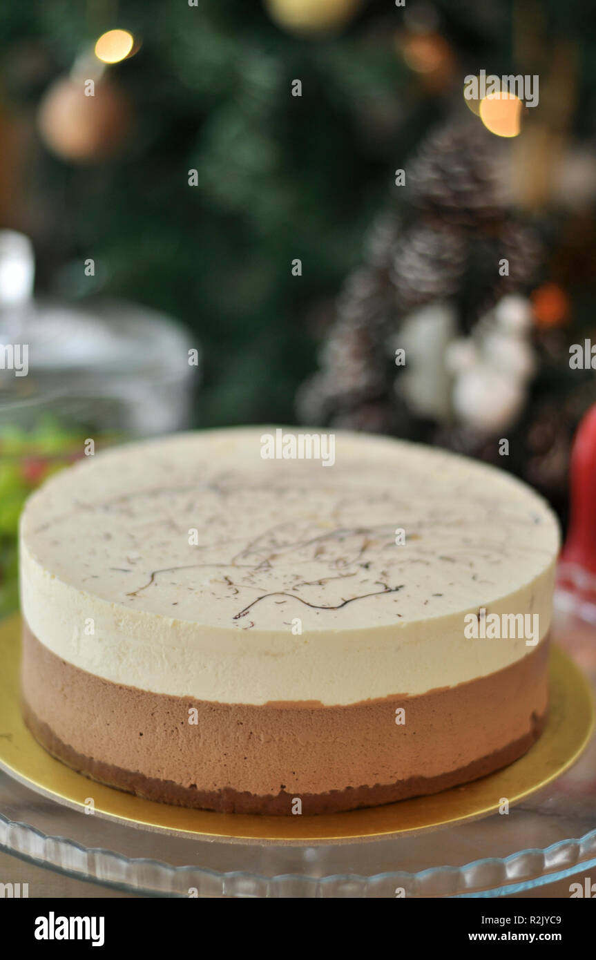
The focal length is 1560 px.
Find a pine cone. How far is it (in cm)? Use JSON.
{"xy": [457, 175], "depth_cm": 103.0}
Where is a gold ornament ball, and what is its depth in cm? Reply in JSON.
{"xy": [83, 120], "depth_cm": 105.1}
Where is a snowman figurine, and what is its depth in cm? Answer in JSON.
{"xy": [493, 367], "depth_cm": 98.5}
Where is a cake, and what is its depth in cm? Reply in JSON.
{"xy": [285, 619], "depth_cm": 68.7}
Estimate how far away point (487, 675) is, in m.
0.714
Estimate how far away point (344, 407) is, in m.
1.056
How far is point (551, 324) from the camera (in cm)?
99.8
